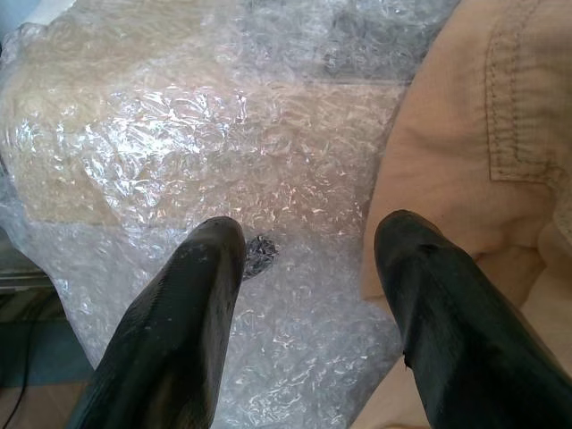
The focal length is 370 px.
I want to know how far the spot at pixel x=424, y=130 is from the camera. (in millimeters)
It's 118 mm away.

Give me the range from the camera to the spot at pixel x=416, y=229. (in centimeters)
9.1 cm, roughly.

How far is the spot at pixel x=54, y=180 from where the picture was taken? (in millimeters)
It's roughly 136 mm from the lens.

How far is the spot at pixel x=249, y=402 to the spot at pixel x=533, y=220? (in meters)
Looks like 0.160 m.

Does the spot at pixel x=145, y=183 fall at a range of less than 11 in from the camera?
yes

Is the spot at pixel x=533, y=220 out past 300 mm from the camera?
no

